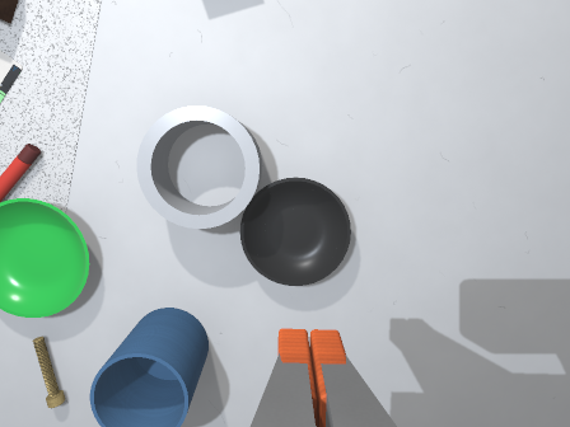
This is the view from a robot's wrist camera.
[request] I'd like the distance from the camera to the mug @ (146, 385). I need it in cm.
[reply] It's 36.8 cm away.
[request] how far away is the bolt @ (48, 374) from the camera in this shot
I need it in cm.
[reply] The camera is 37.5 cm from the bolt @ (48, 374).
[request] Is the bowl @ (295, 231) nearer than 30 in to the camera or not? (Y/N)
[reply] Y
